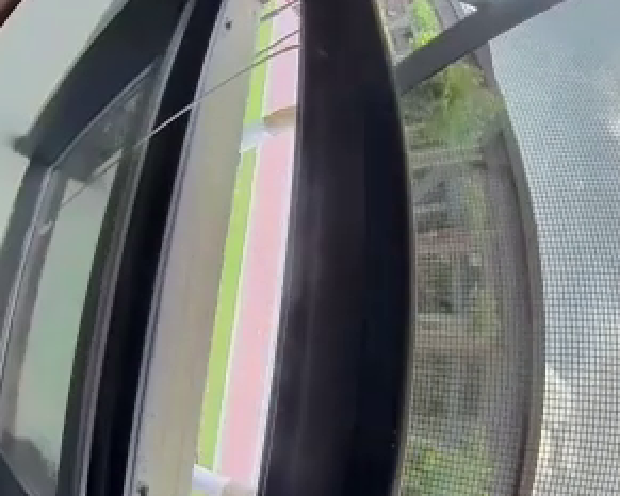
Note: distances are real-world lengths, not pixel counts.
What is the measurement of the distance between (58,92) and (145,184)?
698mm

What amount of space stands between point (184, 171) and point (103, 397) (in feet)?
0.567

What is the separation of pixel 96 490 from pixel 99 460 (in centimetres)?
2.1

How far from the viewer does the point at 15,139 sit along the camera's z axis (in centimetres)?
77.1

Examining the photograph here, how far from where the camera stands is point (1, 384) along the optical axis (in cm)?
55.1

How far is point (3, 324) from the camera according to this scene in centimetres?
61.4

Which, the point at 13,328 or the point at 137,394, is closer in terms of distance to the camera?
the point at 137,394

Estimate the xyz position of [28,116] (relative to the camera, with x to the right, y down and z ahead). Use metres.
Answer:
(-0.847, -0.504, 0.820)

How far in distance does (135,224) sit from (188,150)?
73 millimetres

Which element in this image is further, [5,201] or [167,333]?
[5,201]

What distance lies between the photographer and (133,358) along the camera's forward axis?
17.5 centimetres

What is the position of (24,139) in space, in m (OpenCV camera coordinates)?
(-0.804, -0.396, 0.758)

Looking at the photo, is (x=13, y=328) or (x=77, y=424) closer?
(x=77, y=424)

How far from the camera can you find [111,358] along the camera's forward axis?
17.0cm

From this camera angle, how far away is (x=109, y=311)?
0.581 ft

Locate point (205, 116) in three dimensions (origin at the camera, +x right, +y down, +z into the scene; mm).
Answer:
(-83, -116, 273)

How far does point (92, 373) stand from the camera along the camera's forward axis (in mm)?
159

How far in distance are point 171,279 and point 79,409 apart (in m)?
0.109

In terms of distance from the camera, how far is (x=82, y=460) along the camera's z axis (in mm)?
134

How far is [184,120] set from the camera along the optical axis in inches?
10.10

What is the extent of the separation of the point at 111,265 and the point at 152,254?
29mm
